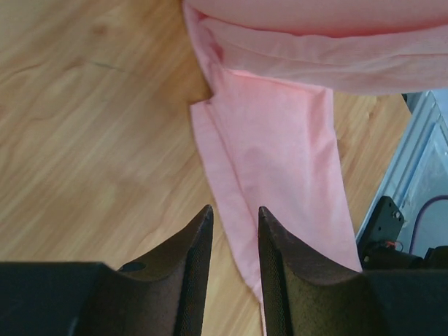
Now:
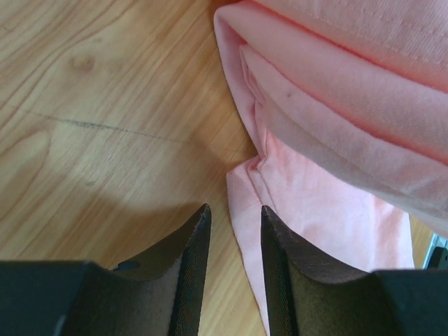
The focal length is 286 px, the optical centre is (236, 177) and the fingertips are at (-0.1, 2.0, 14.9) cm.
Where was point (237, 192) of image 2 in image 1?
[199, 120]
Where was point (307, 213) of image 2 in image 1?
[249, 137]
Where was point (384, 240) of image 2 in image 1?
[317, 171]
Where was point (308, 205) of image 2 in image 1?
[249, 130]
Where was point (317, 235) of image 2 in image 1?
[258, 157]
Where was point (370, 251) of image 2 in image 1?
[305, 178]
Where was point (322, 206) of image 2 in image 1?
[261, 133]
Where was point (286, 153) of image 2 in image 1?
[230, 91]
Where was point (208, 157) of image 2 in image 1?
[177, 94]
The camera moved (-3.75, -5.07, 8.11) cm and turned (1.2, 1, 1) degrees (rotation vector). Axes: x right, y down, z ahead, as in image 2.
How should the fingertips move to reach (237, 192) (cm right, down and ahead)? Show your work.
In image 1: (199, 120)
Lens distortion: small
Corrected for the turn = (199, 120) rotated by (-1.2, -1, -1) degrees = (193, 127)
Parallax in y = 127 - 192 = -65 px
Pixels from centre = 127 - 177 = -50 px
Depth = (focal length × move down - pixels from centre × move ahead) / parallax = (286 × (-5.07) - (-50) × 8.11) / (-65) = (-1450.02 - (-405.5)) / (-65) = -1044.52 / (-65) = 16.1 cm
Right of the camera = (x - centre x) × depth / focal length = (237 - 236) × 16.1 / 286 = 0.1 cm
Down from the camera = (y - centre y) × depth / focal length = (192 - 177) × 16.1 / 286 = 0.8 cm
From the fingertips = (right, down, depth) - fingertips = (0.1, 0.8, 16.1) - (-0.1, 2.0, 14.9) = (0.2, -1.2, 1.2) cm
Would the fingertips close on that exact spot? no
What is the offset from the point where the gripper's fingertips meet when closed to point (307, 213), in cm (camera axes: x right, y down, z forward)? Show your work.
In image 1: (249, 137)
Lens distortion: small
Corrected for the turn = (249, 137) rotated by (-1.2, -1, -1) degrees = (243, 143)
Parallax in y = 143 - 213 = -70 px
Pixels from centre = 143 - 177 = -34 px
Depth = (focal length × move down - pixels from centre × move ahead) / parallax = (286 × (-5.07) - (-34) × 8.11) / (-70) = (-1450.02 - (-275.74)) / (-70) = -1174.28 / (-70) = 16.8 cm
Right of the camera = (x - centre x) × depth / focal length = (307 - 236) × 16.8 / 286 = 4.2 cm
Down from the camera = (y - centre y) × depth / focal length = (213 - 177) × 16.8 / 286 = 2.1 cm
From the fingertips = (right, down, depth) - fingertips = (4.2, 2.1, 16.8) - (-0.1, 2.0, 14.9) = (4.3, 0.1, 1.9) cm
Would the fingertips close on that exact spot? maybe
